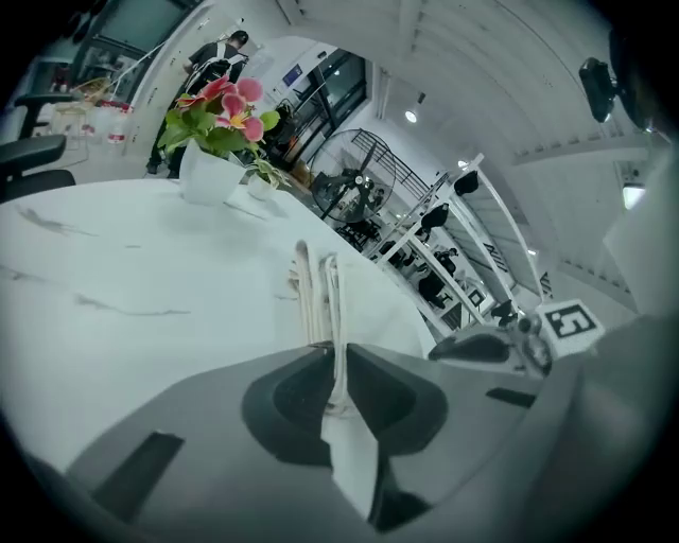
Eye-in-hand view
The nearer to the camera, of point 282,245 and point 329,181, is point 282,245.
Taking depth into account, point 297,322 and point 282,245 are 13.7 cm apart.
The range from the camera to point 464,286 is 151.2 cm.
The z-distance from the camera to point 382,226 is 257.3 cm.
The depth at point 280,215 is 32.8 cm.
The z-distance from the camera to point 416,320 is 48.1 cm.
